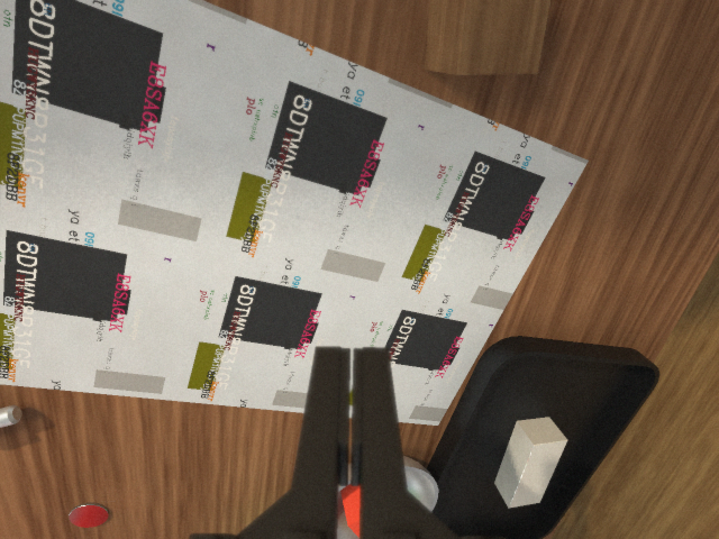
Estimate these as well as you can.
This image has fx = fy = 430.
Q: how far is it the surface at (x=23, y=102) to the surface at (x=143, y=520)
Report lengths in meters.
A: 0.274 meters.
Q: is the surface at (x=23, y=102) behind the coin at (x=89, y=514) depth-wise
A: Nope.
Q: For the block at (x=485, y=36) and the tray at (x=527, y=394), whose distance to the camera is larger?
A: The tray.
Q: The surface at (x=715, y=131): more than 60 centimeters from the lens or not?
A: Nope.
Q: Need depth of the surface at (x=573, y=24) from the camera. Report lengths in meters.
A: 0.209 meters.
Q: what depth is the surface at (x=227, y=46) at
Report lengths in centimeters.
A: 18.0 centimeters.
